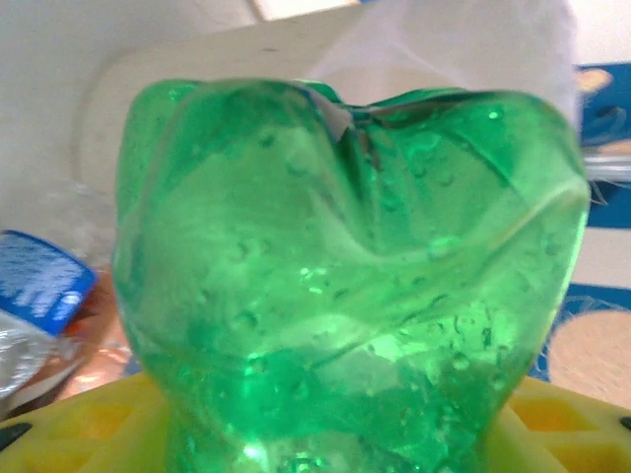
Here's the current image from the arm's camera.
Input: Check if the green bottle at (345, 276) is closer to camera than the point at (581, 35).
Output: yes
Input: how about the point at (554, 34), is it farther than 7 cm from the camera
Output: yes
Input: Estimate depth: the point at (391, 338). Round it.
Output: about 6 cm
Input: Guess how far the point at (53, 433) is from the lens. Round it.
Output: about 6 cm
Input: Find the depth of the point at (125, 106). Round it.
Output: about 26 cm
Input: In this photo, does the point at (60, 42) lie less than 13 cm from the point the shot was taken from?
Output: no
